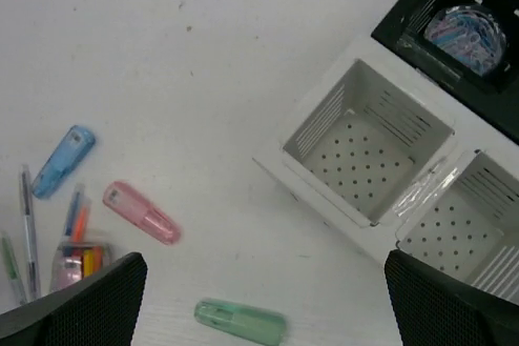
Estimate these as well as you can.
the round shiny disc near (x=463, y=31) distance from fingertips: 0.257 metres
